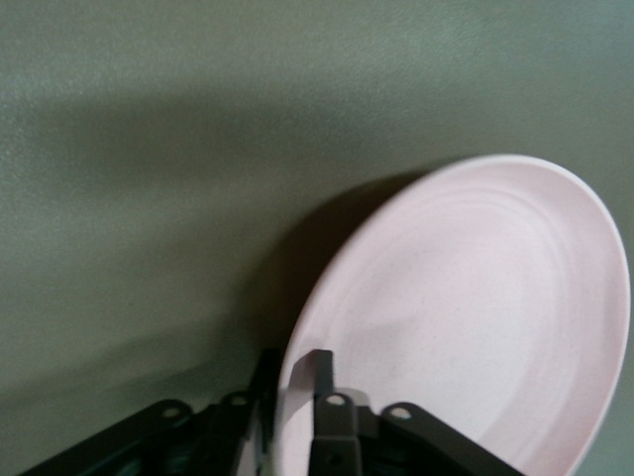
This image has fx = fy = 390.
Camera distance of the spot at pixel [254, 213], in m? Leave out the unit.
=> 0.144
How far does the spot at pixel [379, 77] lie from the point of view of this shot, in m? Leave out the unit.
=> 0.150
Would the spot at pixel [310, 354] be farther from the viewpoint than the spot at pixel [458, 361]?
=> No
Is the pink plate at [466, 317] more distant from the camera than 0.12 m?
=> Yes
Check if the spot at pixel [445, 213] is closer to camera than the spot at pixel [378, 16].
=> No
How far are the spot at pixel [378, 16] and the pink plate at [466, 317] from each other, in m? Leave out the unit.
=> 0.139
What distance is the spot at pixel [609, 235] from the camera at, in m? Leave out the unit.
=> 0.191
